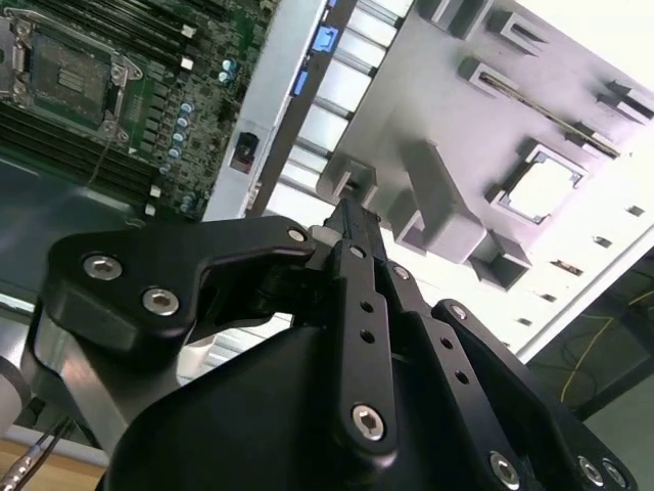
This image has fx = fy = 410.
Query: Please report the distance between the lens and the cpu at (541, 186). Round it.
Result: 14 in
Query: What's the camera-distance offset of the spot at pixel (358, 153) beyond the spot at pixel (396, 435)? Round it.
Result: 12 in
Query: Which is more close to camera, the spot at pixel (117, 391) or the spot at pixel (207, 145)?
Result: the spot at pixel (117, 391)
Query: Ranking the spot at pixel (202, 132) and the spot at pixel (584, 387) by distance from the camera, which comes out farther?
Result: the spot at pixel (584, 387)
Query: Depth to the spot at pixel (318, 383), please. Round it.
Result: 3 in
